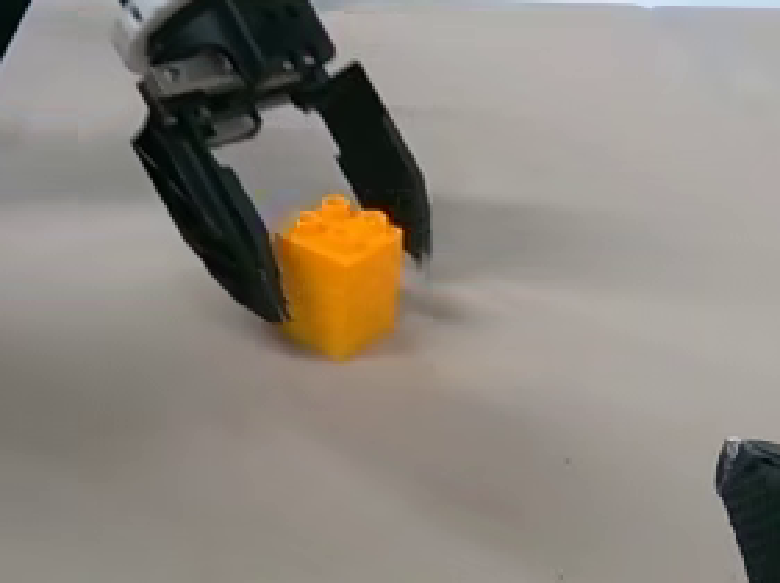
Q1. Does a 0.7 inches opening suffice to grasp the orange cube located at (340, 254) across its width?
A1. Nope.

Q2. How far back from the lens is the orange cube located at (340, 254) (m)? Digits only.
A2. 0.324

